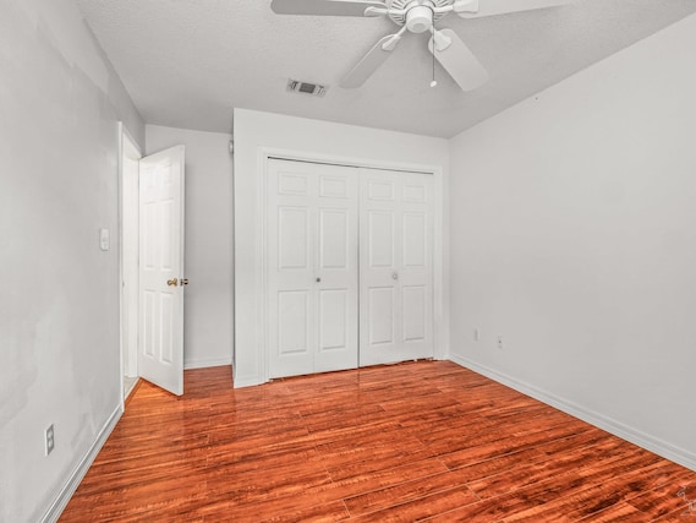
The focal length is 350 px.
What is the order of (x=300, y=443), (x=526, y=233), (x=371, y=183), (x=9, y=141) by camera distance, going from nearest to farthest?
(x=9, y=141) < (x=300, y=443) < (x=526, y=233) < (x=371, y=183)

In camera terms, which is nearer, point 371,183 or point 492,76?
point 492,76

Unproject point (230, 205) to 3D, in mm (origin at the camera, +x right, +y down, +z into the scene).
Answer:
(-1283, -615, 3884)

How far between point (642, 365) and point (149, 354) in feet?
12.6

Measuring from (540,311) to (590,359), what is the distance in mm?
501

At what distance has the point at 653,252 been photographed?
2.10 metres

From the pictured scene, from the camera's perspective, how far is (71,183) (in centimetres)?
183

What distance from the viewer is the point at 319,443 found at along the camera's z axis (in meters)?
2.21

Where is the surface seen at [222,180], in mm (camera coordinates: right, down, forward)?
(-1360, -873, 3841)

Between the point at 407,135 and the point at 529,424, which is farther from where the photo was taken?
the point at 407,135

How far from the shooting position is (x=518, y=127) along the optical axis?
9.96ft

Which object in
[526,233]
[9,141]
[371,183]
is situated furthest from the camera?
[371,183]

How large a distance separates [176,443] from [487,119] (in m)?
3.67

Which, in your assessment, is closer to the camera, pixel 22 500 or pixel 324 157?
pixel 22 500

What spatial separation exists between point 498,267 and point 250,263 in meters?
2.30

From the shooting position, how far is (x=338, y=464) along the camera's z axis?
78.1 inches

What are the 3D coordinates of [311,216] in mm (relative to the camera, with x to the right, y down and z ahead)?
(-359, -445, 3479)

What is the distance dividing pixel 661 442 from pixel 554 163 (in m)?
1.97

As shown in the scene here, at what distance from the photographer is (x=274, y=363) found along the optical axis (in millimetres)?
3364

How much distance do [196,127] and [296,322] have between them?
7.42 ft

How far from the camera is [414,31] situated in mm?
1694

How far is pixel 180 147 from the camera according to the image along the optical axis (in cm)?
298

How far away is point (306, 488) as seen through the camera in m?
1.79
